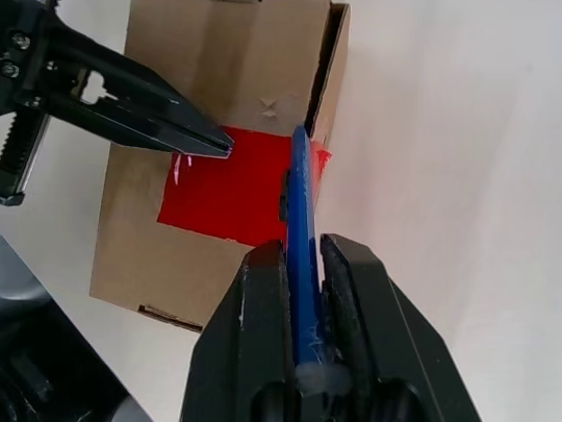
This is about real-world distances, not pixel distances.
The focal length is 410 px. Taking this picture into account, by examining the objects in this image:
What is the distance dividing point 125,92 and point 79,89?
0.018 meters

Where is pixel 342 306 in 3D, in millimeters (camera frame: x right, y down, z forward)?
(11, 16, 71)

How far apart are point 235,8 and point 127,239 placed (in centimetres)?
10.9

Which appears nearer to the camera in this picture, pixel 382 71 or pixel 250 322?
pixel 250 322

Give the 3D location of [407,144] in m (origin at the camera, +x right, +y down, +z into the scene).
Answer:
(0.070, -0.037, 0.229)

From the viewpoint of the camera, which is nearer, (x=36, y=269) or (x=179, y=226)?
(x=179, y=226)

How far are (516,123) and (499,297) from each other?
3.69 inches

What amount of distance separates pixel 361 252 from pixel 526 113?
0.183 m

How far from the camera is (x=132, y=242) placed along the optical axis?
0.600 ft

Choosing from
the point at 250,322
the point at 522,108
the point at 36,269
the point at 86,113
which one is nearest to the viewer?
the point at 250,322

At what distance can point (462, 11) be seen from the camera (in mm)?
217

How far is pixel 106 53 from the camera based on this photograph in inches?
5.87

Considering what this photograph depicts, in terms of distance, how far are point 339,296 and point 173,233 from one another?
11.9 centimetres

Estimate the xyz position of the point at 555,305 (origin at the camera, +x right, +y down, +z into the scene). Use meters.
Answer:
(0.146, 0.050, 0.218)

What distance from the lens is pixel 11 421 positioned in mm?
321

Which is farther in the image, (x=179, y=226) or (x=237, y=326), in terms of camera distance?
(x=179, y=226)

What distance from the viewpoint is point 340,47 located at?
0.591 feet

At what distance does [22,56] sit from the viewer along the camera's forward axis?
0.132 m

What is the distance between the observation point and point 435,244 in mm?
230

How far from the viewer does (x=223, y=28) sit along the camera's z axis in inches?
6.76

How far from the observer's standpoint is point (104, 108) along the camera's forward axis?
0.151 meters

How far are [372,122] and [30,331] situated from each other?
362 mm

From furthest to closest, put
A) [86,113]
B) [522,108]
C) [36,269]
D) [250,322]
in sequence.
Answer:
[36,269] > [522,108] > [86,113] > [250,322]
